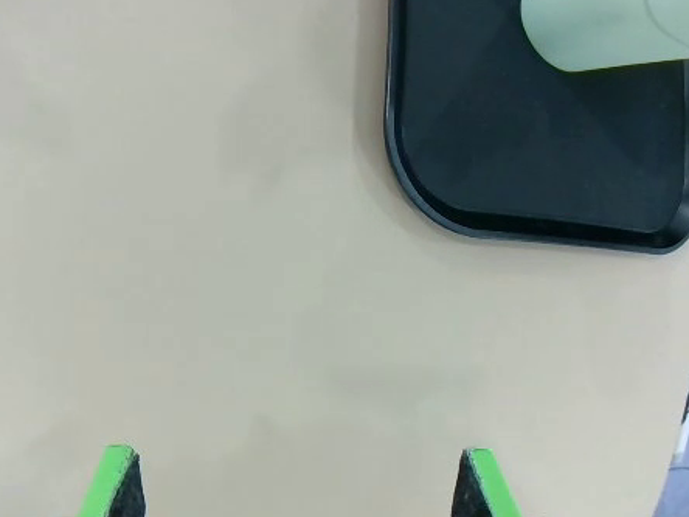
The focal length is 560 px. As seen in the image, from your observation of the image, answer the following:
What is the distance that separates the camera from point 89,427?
0.275 meters

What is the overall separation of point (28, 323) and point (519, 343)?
0.291 meters

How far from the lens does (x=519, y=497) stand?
361 mm

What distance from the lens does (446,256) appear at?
0.325 metres

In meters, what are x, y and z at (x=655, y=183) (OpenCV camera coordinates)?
(0.227, -0.057, 0.365)

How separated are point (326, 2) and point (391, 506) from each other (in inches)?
12.02

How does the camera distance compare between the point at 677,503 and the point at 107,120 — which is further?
the point at 677,503

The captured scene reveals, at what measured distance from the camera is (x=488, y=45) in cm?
31.5

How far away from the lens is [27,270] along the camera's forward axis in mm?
259

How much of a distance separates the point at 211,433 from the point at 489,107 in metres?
0.247

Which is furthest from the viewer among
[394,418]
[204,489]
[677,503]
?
[677,503]

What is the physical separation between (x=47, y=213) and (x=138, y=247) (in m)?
0.052

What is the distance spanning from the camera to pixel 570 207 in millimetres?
342

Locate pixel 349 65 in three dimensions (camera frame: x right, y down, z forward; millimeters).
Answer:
(4, -106, 298)

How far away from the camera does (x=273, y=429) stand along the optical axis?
1.003ft

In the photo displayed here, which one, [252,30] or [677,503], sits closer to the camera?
[252,30]

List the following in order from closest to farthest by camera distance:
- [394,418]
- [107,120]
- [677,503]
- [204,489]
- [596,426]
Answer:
[107,120] < [204,489] < [394,418] < [596,426] < [677,503]

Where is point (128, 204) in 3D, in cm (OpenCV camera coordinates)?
(-11.0, -2.9, 27.2)

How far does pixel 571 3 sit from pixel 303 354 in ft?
0.808

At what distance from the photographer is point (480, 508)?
0.361ft

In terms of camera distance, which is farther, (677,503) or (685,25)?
(677,503)

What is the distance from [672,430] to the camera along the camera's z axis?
0.405 meters

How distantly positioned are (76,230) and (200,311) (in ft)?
0.257
